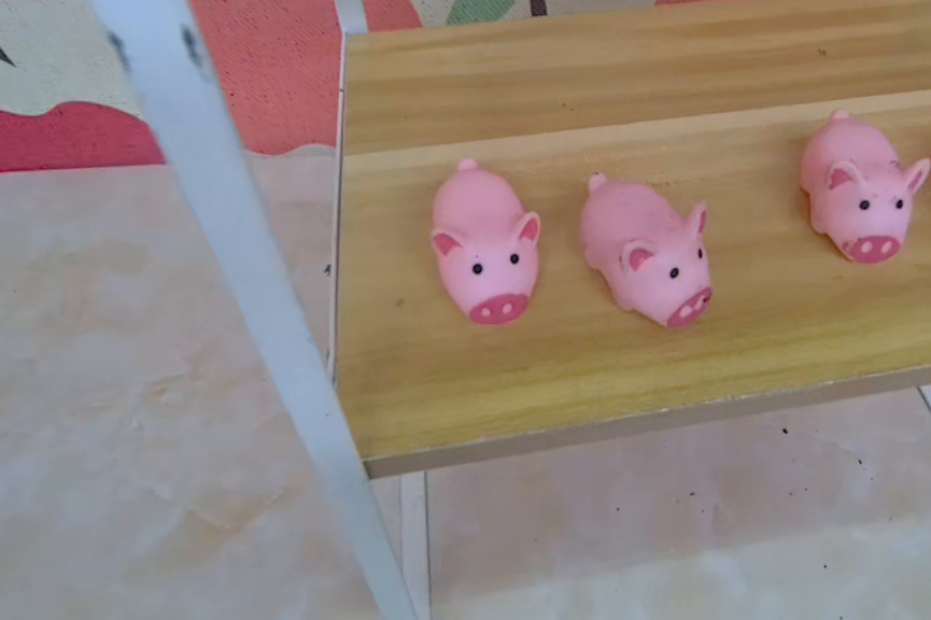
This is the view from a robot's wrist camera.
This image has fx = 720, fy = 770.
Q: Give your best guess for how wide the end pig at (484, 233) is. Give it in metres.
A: 0.031 metres
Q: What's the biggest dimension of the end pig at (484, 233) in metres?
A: 0.044 metres
